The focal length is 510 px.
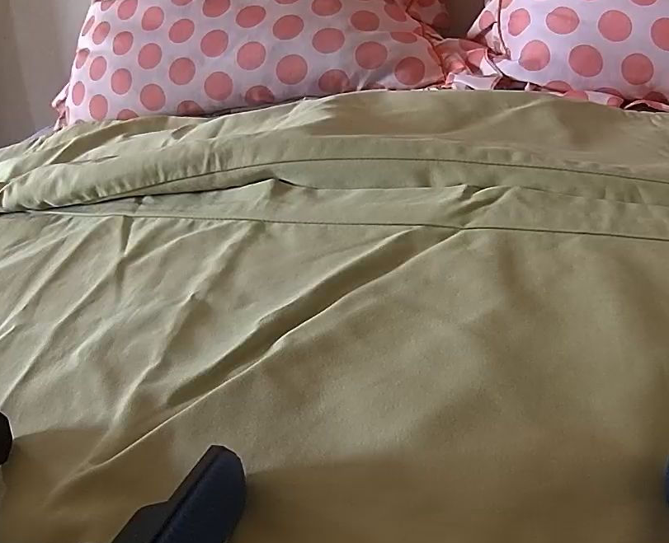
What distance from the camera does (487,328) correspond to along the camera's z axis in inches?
5.99

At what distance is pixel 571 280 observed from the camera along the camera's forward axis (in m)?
0.167

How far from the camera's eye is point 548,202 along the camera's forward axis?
0.698 feet

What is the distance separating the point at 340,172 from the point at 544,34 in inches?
10.18

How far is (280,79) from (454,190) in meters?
0.282

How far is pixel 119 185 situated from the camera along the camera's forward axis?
0.285 m

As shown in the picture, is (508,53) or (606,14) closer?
(606,14)

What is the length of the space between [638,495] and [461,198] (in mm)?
156

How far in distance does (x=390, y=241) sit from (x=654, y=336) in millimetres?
109

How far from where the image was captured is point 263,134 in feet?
0.858

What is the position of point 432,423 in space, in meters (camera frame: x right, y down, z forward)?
(0.024, 0.039, 0.124)

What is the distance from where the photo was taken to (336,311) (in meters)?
0.172

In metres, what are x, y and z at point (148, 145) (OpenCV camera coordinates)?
(-0.147, -0.096, 0.367)

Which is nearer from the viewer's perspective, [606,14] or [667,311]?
[667,311]

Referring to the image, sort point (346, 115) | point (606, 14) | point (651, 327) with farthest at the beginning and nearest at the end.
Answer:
1. point (606, 14)
2. point (346, 115)
3. point (651, 327)

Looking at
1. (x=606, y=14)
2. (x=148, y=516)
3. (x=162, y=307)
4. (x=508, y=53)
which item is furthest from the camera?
(x=508, y=53)

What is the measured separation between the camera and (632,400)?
116 millimetres

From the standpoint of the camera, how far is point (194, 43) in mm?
455

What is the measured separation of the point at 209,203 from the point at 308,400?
0.158 metres

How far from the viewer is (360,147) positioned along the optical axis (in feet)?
0.822

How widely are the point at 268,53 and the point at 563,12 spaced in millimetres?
264

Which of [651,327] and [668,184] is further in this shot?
[668,184]

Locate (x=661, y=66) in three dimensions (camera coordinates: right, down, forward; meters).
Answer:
(0.260, -0.181, 0.335)
